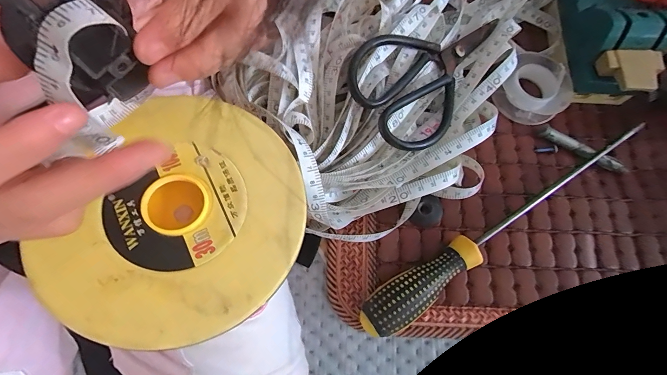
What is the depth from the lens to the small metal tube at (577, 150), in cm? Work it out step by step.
Edges: (537, 127), (628, 172)
Physical span across the view ≈ 9.0 cm
Span in pixels = sqrt((628 - 537)^2 + (172 - 127)^2) = 102 px
Focal length ≈ 330 px
Distance from the camera = focal length * physical span / span in pixels = 330 * 9.0 / 102 = 29.1 cm
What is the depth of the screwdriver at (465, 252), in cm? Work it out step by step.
Edges: (373, 337), (640, 123)
Physical span across the view ≈ 27.0 cm
Span in pixels = sqrt((640 - 373)^2 + (337 - 123)^2) = 342 px
Distance from the camera = focal length * physical span / span in pixels = 330 * 27.0 / 342 = 26.1 cm
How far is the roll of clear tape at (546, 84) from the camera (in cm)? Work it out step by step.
Edges: (555, 61), (517, 123)
Physical span across the view ≈ 6.8 cm
Span in pixels = sqrt((555 - 517)^2 + (123 - 61)^2) = 73 px
Distance from the camera = focal length * physical span / span in pixels = 330 * 6.8 / 73 = 30.7 cm
